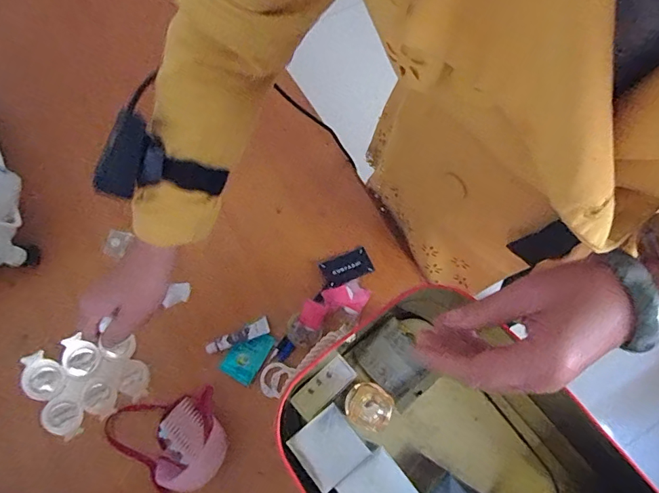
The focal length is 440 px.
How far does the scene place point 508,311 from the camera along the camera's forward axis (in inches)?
11.20

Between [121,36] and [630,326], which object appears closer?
[630,326]

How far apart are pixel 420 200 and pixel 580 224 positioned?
0.925 feet

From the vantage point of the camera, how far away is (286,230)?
66.3 centimetres

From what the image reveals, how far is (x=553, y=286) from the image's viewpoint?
0.273 m

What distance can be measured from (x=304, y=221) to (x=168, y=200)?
0.300 meters

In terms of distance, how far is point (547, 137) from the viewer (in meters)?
0.209

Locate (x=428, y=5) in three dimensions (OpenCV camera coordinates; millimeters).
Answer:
(41, -100, 184)

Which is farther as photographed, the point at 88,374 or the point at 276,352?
the point at 276,352

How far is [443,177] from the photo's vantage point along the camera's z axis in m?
0.440

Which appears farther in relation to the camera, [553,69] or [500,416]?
[500,416]

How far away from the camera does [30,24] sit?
2.995 feet

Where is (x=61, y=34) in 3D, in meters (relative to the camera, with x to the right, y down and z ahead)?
(-0.585, -0.462, 0.969)

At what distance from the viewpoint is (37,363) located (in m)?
0.422

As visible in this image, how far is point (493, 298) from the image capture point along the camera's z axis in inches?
11.46

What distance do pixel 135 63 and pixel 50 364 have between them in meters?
0.923

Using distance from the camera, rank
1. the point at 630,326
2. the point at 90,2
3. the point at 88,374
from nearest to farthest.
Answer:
1. the point at 630,326
2. the point at 88,374
3. the point at 90,2

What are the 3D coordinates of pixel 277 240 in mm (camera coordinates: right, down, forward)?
(-77, -9, 658)

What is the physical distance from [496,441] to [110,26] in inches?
46.90

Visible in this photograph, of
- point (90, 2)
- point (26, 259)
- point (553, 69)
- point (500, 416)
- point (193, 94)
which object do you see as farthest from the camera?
point (90, 2)

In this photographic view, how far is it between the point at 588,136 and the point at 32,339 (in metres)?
0.690

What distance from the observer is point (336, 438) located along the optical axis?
0.379 m

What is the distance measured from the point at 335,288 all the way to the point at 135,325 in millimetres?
258
